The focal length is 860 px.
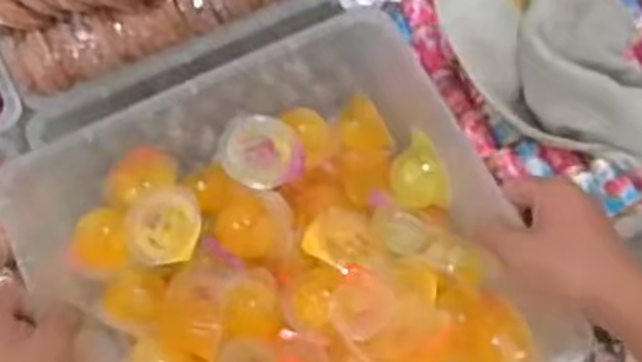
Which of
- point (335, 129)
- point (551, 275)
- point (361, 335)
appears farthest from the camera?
point (335, 129)

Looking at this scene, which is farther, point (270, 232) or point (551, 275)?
point (270, 232)

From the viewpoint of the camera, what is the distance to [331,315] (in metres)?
0.583

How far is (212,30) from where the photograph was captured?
74.5 centimetres

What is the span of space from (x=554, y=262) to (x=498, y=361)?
0.109m

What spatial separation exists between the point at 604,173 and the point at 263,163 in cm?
26.3

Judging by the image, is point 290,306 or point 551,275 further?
point 290,306

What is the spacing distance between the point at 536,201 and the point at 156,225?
26.0 centimetres

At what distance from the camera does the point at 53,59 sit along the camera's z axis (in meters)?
0.716

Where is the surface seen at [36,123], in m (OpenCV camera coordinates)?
(-0.229, -0.045, 0.719)

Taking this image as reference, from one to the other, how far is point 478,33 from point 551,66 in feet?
0.206

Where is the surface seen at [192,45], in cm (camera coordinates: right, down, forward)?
(-10.7, -11.3, 74.2)

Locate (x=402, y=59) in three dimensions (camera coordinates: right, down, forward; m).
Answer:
(0.057, -0.084, 0.603)

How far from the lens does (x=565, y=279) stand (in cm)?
48.3

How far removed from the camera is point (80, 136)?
0.600 metres

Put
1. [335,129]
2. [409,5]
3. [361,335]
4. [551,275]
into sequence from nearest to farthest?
[551,275]
[361,335]
[335,129]
[409,5]

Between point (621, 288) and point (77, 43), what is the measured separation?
18.53 inches

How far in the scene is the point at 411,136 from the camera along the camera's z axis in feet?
2.113

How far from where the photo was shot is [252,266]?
2.018ft

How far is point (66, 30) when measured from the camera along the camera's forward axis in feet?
2.331

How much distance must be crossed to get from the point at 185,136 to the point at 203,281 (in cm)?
18.6

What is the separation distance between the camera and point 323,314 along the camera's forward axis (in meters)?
0.590

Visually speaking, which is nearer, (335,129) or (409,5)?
(335,129)
